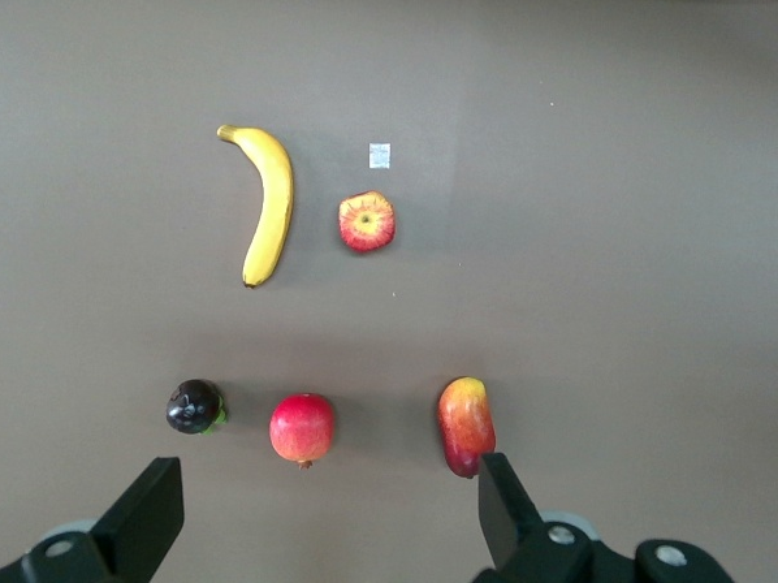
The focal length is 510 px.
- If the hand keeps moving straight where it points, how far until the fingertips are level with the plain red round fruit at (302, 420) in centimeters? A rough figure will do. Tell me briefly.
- 40 centimetres in the pointing direction.
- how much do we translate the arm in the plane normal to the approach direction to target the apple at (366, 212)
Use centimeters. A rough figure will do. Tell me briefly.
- Move 1 centimetre to the right and 10 centimetres up.
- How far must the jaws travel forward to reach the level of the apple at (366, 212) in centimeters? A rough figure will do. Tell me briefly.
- Around 40 centimetres forward.
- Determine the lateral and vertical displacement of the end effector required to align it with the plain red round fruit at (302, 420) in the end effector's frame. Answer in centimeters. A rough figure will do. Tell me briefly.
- Shift 6 centimetres to the left and 14 centimetres down.
